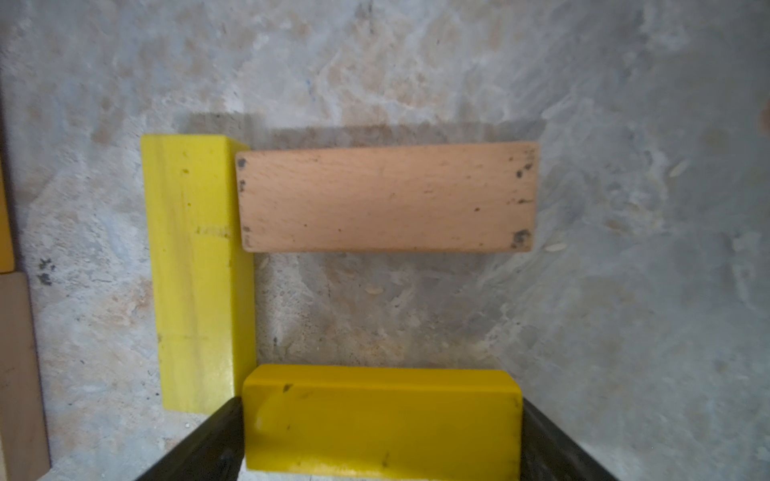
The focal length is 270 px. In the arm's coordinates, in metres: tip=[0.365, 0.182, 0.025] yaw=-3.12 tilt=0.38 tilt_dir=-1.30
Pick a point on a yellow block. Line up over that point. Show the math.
Yellow block: pixel (333, 421)
Going straight down, the gripper lands at: (374, 409)
Gap right in the image ≈ -0.013 m
Gap up in the image ≈ 0.001 m
Image right, in the arm's axes = (cos(yaw), sin(yaw)) = (cos(-3.12), sin(-3.12)) = (-1.000, -0.022)
Image up, in the arm's axes = (-sin(yaw), cos(yaw)) = (0.022, -1.000)
Move = gap right × image right + gap up × image up = -0.013 × (-1.000, -0.022) + 0.001 × (0.022, -1.000) = (0.013, -0.001) m
Target = tip + move = (0.365, 0.182) + (0.013, -0.001) = (0.378, 0.181) m
Length of the move = √(0.013² + (-0.001)²) = 0.013 m
Lined up before moving (within 0.02 m)? 0.013 < 0.02, so yes
